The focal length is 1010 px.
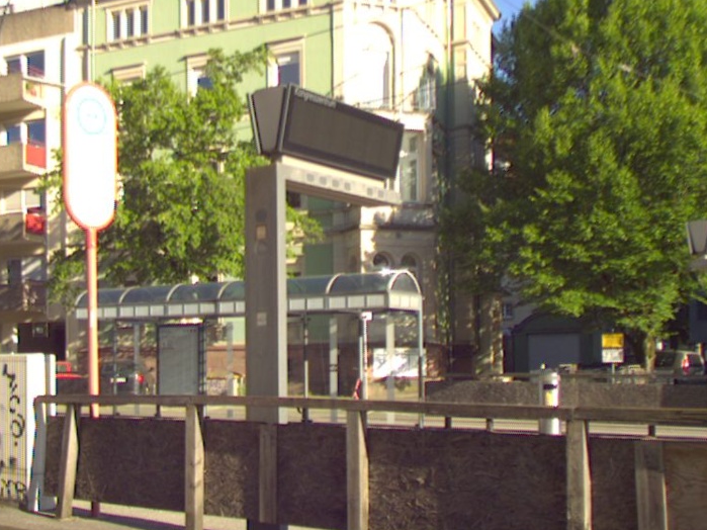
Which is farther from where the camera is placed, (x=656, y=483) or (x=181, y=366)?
(x=181, y=366)

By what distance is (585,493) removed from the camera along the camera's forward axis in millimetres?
5656

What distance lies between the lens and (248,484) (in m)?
7.07

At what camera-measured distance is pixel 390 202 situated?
8.50 metres

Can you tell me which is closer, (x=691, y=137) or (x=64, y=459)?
(x=64, y=459)

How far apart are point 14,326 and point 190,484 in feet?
117

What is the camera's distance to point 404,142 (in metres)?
8.57

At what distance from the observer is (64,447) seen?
26.5ft

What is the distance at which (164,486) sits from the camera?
7.41 meters

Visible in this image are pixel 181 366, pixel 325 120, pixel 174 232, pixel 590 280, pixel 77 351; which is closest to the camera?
pixel 325 120

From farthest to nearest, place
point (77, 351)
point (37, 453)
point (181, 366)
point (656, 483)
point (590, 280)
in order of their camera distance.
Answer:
point (77, 351) > point (590, 280) > point (181, 366) > point (37, 453) > point (656, 483)

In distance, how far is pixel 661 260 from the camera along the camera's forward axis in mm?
31012

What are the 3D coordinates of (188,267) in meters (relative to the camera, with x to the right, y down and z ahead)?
(-5.34, 0.07, 32.32)

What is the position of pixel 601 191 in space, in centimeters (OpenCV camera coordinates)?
(684, -196, 3019)

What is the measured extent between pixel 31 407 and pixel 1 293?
32667 millimetres

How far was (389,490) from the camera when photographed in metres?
6.38

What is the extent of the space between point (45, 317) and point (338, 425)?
116ft

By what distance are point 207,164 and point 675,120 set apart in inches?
574

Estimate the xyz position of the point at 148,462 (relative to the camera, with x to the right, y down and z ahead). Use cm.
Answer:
(-158, 147, 753)

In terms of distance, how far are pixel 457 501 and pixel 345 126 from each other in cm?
303

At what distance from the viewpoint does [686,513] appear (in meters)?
5.41

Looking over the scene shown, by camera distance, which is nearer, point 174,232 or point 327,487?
point 327,487

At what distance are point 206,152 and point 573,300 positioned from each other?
487 inches
